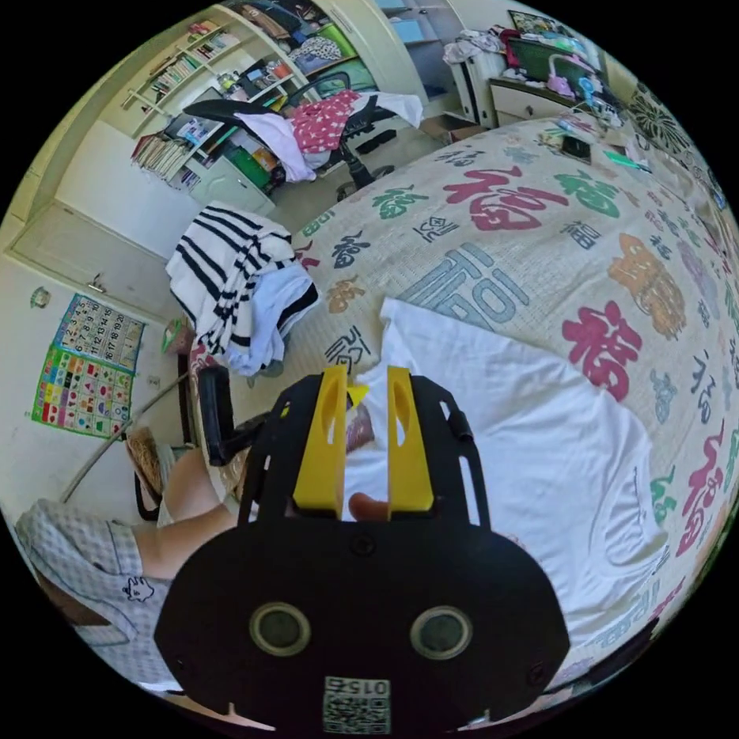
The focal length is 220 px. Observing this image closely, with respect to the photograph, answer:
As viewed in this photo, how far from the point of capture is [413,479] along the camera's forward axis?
6.4 centimetres

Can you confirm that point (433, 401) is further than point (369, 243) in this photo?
No

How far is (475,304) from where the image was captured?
0.619 ft

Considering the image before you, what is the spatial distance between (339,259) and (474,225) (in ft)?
0.589

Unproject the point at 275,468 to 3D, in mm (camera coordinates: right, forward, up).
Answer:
(-31, 66, -33)

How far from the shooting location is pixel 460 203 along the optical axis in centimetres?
23.4

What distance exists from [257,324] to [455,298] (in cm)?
21.2

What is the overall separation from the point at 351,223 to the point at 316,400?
0.315 m

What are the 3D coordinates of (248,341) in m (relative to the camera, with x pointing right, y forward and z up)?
(-0.133, 0.224, 0.031)

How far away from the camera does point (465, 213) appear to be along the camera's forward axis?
22.6 cm

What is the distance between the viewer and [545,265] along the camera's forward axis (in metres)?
0.171

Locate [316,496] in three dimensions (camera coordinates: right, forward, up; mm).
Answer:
(-16, 59, -38)

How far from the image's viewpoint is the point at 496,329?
17.4cm

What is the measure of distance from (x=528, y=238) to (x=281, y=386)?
346mm

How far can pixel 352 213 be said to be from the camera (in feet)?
1.015

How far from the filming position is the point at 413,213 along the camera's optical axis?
0.258 meters

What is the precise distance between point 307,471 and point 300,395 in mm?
37

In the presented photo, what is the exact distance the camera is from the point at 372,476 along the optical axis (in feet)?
0.591

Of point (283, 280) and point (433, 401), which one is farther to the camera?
point (283, 280)

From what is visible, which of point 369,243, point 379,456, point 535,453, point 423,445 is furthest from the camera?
point 369,243

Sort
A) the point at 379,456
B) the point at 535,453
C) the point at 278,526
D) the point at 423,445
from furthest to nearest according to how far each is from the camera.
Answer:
the point at 379,456 > the point at 535,453 > the point at 423,445 > the point at 278,526

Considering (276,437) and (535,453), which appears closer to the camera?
(276,437)

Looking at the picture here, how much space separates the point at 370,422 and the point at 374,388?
0.031 m
